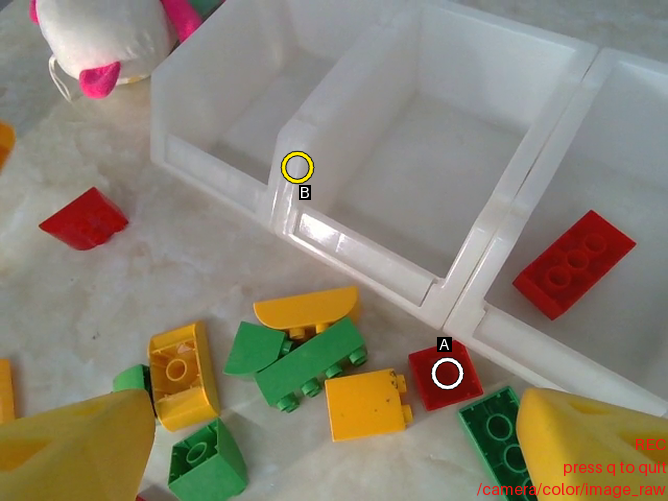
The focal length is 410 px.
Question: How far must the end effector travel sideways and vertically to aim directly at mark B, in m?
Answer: 0.021 left, then 0.014 up

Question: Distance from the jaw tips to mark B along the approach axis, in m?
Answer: 0.169

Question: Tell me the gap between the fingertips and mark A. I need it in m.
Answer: 0.150

